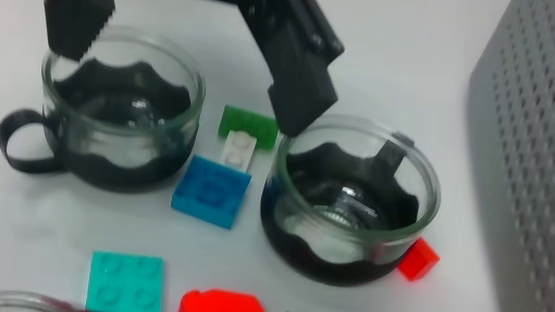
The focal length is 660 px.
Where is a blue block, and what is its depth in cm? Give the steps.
Pixel: (210, 191)
Opposite edges: (180, 180), (241, 203)
Span in pixels = sqrt((241 - 180)**2 + (203 - 180)**2) = 65 px
Physical span ~ 3.1 cm
Depth = focal length * physical span / span in pixels = 660 * 3.1 / 65 = 31.5 cm
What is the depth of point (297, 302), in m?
0.30
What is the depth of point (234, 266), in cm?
30.9
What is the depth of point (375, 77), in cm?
42.1
